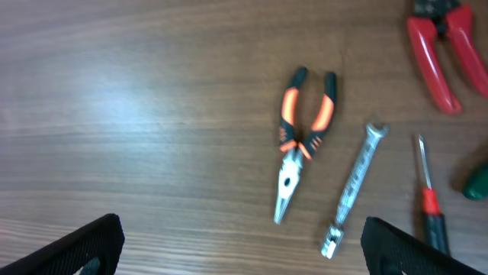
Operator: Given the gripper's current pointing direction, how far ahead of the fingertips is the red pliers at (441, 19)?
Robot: 19.1 cm
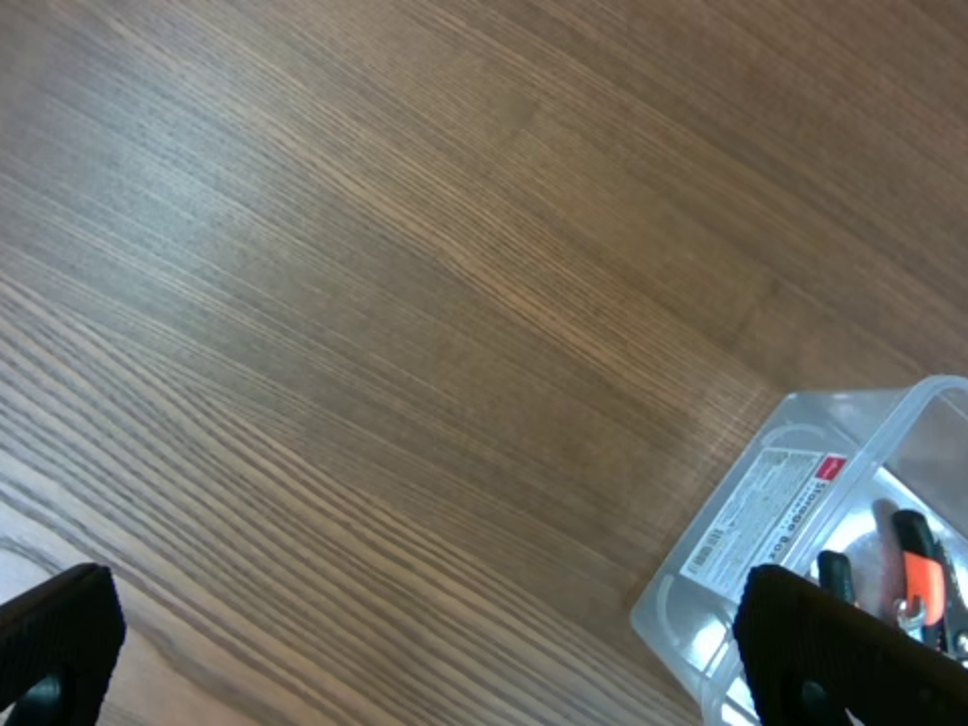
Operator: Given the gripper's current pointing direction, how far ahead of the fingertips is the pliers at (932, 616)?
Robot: 19.3 cm
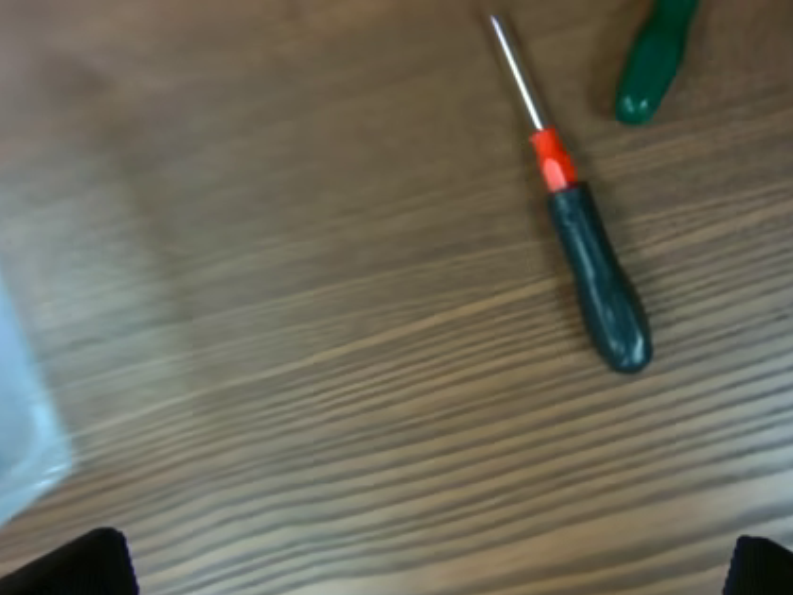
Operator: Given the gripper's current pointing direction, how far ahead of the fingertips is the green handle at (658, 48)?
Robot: 16.6 cm
